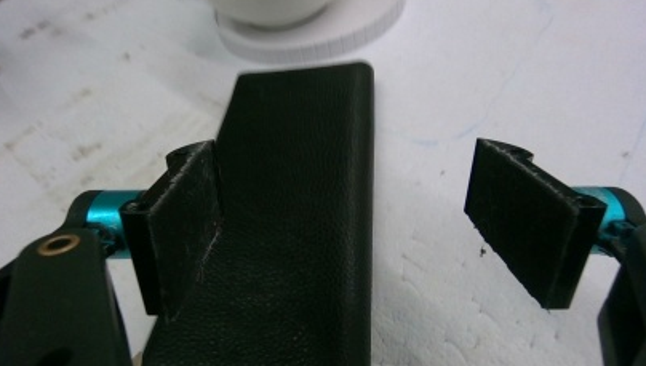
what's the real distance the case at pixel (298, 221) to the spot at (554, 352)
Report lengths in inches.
Taking depth into account, the case at pixel (298, 221) and the spot at (554, 352) are 4.4 inches apart.
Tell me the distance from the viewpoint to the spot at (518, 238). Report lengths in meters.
The estimated depth of the spot at (518, 238) from the camera is 0.085 meters.
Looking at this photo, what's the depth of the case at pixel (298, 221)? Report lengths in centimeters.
Along the camera's viewing axis, the case at pixel (298, 221) is 16.1 centimeters out.
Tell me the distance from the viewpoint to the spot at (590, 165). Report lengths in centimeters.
The distance between the lens and the spot at (590, 165) is 17.6 centimeters.
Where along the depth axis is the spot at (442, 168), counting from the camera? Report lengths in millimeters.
Seen from the camera, the spot at (442, 168) lies at a depth of 189 millimeters.
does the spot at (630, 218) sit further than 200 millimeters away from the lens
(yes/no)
no
